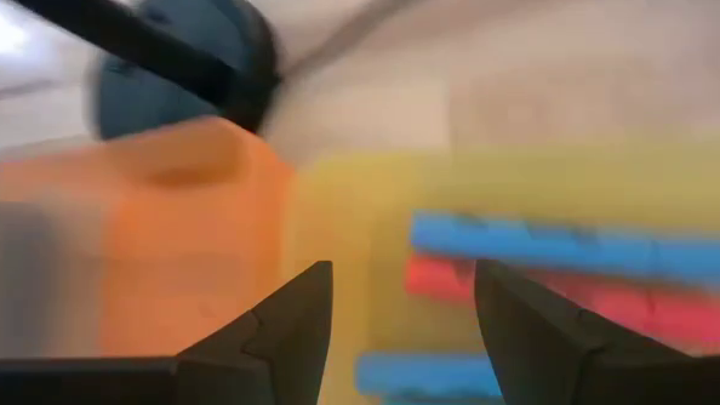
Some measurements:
Q: Suppose a half-photo thumbnail must exclude the blue marker located at (678,260). Which half, right or left, should it show?
A: left
Q: Turn this picture through a full turn: is the blue marker located at (678,260) then on the left or right of it?
A: right
Q: Cutting the print down the middle and keeping only the left piece, would you still have most of the pink marker located at (691,320)?
A: no
Q: Turn this photo upside down. Is the gripper then to the left or right of the pink marker located at (691,320)?
A: right
